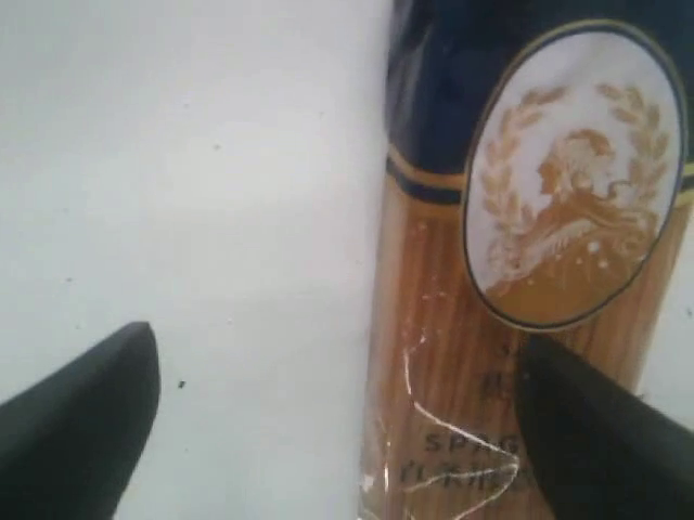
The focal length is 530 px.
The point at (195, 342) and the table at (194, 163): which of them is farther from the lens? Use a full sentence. In terms of distance to the camera, between the point at (195, 342) and the table at (194, 163) the larger belongs to the point at (195, 342).
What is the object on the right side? A packet of spaghetti
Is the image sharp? No, the image is rather soft and blurry, especially the dark shapes near the bottom.
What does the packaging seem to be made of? It seems to be made of shiny, partly clear plastic film.
